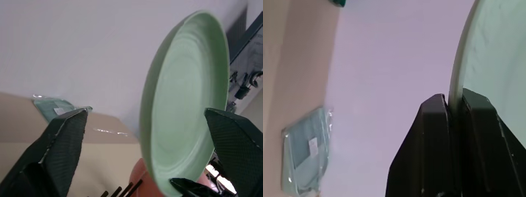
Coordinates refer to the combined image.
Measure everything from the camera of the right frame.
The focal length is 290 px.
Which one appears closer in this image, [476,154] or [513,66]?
[476,154]

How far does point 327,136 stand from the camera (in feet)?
1.863

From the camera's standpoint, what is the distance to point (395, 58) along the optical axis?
561 mm

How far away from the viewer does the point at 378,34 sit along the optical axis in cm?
56.2

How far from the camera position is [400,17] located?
557 mm

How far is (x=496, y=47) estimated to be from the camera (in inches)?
4.57

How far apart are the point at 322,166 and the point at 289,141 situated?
5.05 inches

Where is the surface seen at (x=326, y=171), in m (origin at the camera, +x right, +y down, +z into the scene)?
(-0.130, 0.141, 0.583)

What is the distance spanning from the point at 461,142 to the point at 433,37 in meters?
0.496

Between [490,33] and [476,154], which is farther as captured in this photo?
[490,33]

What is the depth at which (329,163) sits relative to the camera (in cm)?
58.2

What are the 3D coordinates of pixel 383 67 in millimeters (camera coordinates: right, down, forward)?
(-20, -61, 564)

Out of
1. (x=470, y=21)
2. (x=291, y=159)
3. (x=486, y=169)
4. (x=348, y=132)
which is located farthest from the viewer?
(x=348, y=132)

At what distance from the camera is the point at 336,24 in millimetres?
563

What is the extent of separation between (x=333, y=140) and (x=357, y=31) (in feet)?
0.708

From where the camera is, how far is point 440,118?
78 millimetres

